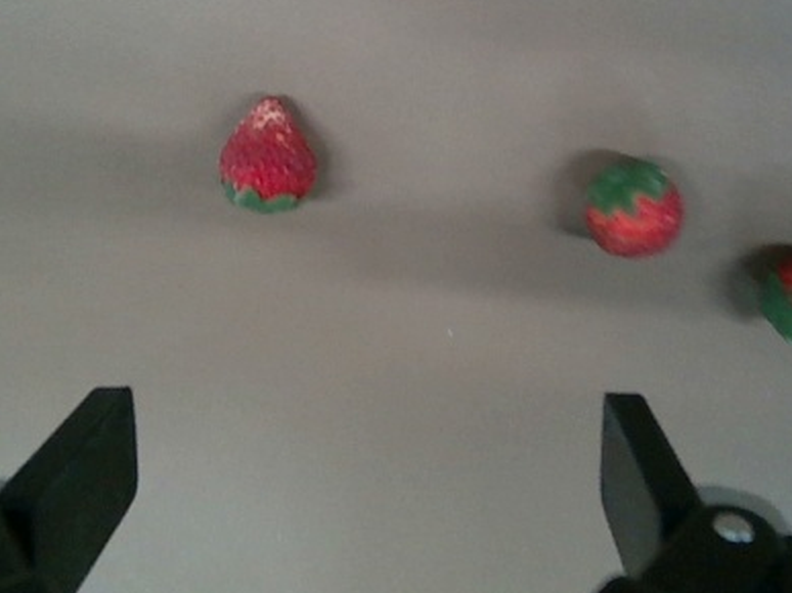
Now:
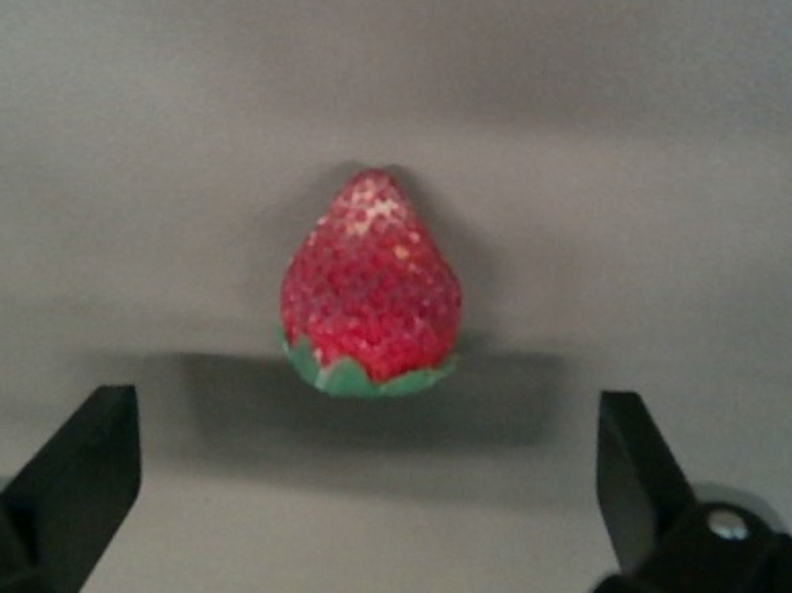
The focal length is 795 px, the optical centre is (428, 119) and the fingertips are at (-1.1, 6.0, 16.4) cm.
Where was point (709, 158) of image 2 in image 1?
[456, 97]
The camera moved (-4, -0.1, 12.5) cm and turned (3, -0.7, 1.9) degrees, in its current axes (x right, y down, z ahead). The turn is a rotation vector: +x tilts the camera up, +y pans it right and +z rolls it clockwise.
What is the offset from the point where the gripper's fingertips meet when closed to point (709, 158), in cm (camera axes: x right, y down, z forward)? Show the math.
In image 1: (456, 97)
Lens distortion: small
With the camera's turn undone = (456, 97) rotated by (-3, 0.7, -1.9) degrees = (466, 138)
Disparity in x = 466 - 709 = -243 px
Pixels from centre = 466 - 428 = 38 px
Depth = (focal length * move right - pixels from centre * move ahead) / disparity = (795 * (-4) - 38 * 12.5) / (-243) = (-3180 - 475) / (-243) = -3655 / (-243) = 15.0 cm
Right of the camera = (x - centre x) * depth / focal length = (709 - 428) * 15.0 / 795 = 5.3 cm
Down from the camera = (y - centre y) * depth / focal length = (158 - 119) * 15.0 / 795 = 0.7 cm
From the fingertips = (right, down, depth) - fingertips = (5.3, 0.7, 15.0) - (-1.1, 6.0, 16.4) = (6.4, -5.3, -1.4) cm
If I closed now, would that point be between the fingertips? no
